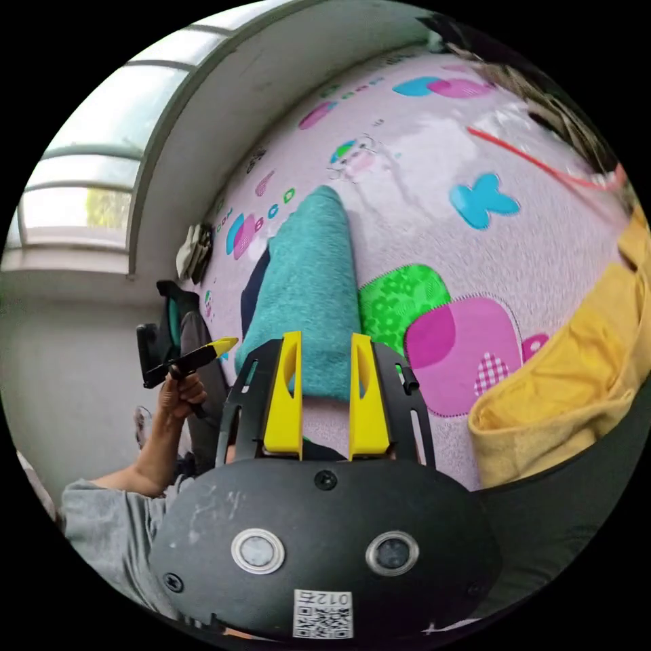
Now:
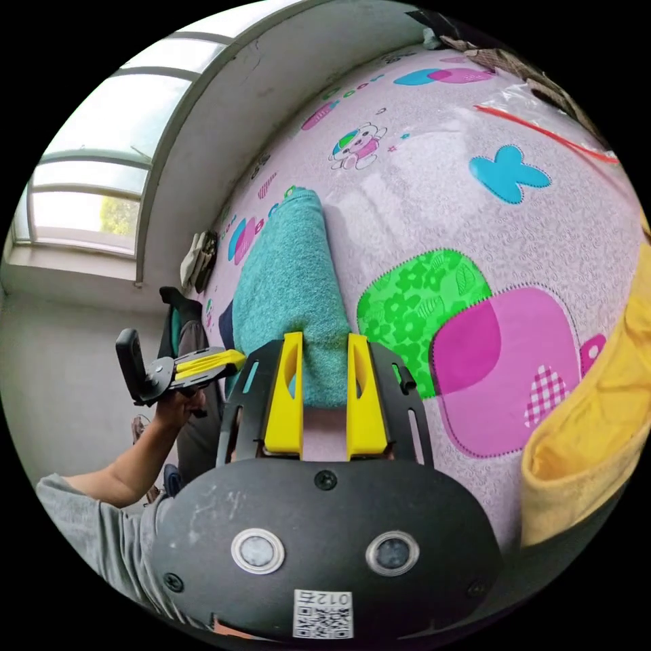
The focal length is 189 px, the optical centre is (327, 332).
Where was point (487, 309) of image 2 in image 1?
[447, 311]
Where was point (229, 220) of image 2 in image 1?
[224, 213]
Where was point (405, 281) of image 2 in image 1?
[387, 287]
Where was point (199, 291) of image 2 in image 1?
[195, 282]
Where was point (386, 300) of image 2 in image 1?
[373, 300]
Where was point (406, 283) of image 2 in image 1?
[388, 288]
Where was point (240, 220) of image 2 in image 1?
[237, 215]
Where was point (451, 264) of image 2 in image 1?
[423, 276]
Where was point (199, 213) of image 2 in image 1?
[192, 205]
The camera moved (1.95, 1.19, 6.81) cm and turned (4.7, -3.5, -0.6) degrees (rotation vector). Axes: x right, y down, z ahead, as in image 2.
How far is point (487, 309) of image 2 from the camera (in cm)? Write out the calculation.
Same point in image 1: (447, 311)
Lens distortion: too large to triangulate
Estimated depth: about 12.9 cm
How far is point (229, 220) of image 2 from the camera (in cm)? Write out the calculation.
Same point in image 1: (224, 213)
Lens distortion: too large to triangulate
Estimated depth: about 71.1 cm
